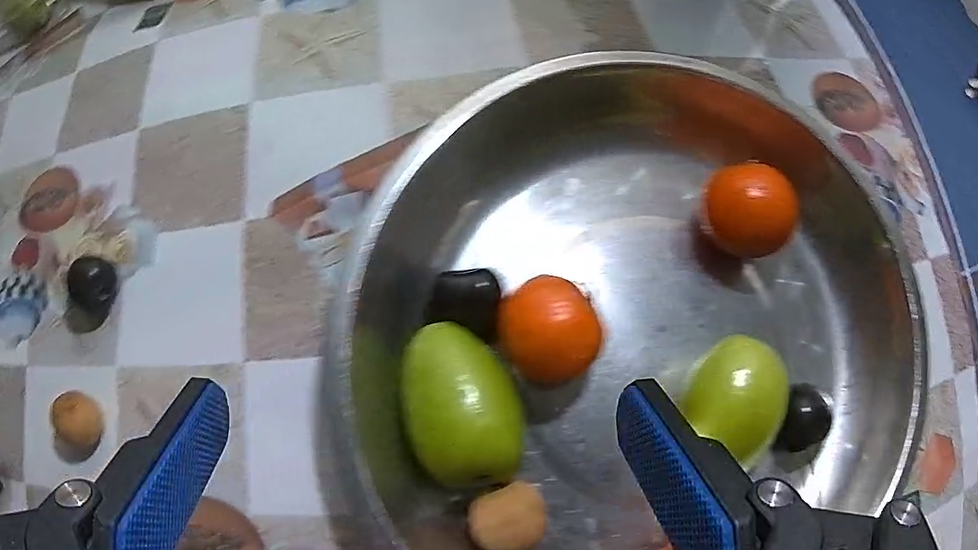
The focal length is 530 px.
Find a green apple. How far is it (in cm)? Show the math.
Position in the image: (461, 403)
Edges: (402, 411), (519, 397)
Size in the image = √((519 - 402)² + (411 - 397)²) = 118 px
True size ≈ 3.7 cm
Distance = focal length × true size / size in the image = 530 × 3.7 / 118 = 16.6 cm
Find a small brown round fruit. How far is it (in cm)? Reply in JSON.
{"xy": [504, 520], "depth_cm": 14.9}
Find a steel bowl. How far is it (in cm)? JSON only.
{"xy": [576, 167], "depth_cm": 21.0}
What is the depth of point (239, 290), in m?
0.211
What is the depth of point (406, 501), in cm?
15.6
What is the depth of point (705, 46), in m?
0.229
